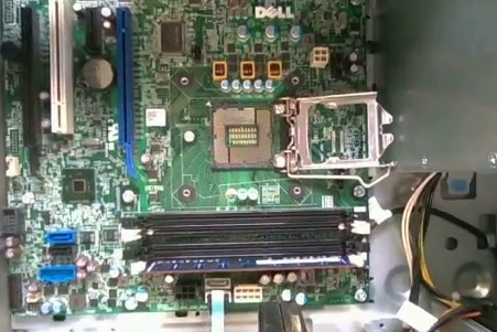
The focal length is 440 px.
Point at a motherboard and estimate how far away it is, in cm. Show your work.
Location: (193, 116)
Opposite edges: (6, 131), (376, 143)
Size in the image = √((376 - 6)² + (143 - 131)²) = 370 px
Physical size ≈ 24.3 cm
Depth = focal length · physical size / size in the image = 440 · 24.3 / 370 = 28.9 cm
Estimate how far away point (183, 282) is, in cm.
29.4
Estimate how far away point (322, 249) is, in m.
0.295
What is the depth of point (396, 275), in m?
0.314
